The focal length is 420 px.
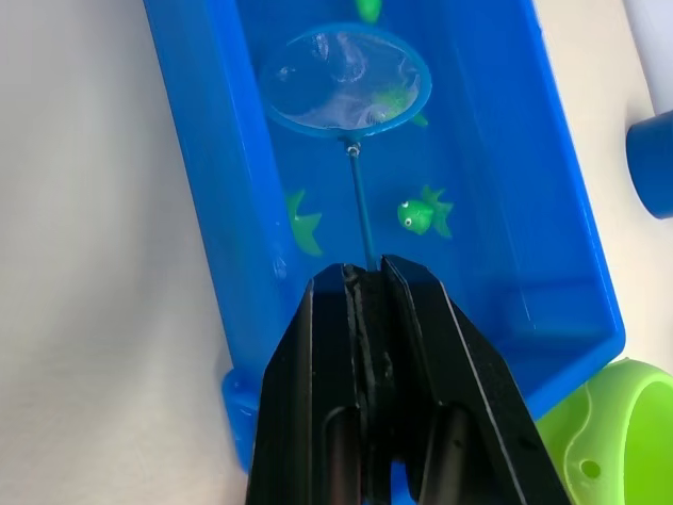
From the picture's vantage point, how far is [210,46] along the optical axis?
115 millimetres

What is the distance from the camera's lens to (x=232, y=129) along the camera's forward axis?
0.11 meters

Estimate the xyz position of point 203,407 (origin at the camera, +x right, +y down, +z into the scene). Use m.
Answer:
(-0.052, 0.061, 0.165)

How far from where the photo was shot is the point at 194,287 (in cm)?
16.9

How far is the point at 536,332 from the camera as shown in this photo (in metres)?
0.23

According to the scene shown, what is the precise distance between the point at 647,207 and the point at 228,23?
460 millimetres

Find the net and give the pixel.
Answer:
[346, 80]

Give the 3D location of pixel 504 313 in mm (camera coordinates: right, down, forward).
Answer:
(98, 36, 242)

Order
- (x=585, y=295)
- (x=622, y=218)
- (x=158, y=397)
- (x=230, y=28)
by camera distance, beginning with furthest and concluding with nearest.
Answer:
(x=622, y=218) → (x=585, y=295) → (x=158, y=397) → (x=230, y=28)

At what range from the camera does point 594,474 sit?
194 millimetres

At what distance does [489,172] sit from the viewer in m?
0.23

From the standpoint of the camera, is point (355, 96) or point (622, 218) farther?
point (622, 218)

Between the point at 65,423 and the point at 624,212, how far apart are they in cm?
45.1

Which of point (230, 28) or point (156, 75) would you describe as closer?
point (230, 28)

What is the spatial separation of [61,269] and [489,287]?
0.693ft

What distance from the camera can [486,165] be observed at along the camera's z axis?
236mm

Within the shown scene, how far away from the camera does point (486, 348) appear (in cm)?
6.4

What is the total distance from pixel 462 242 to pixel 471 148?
2.14 inches
